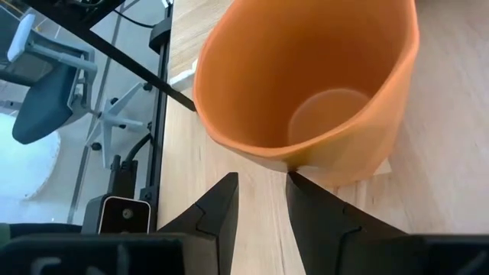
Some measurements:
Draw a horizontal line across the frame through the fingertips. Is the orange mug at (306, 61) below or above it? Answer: In the frame, the orange mug at (306, 61) is above the fingertips.
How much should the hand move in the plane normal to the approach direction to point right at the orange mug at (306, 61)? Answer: Move 2.5 centimetres right and 4.8 centimetres up.
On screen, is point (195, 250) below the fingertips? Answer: Yes.
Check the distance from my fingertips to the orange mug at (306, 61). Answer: Something like 7.2 centimetres.
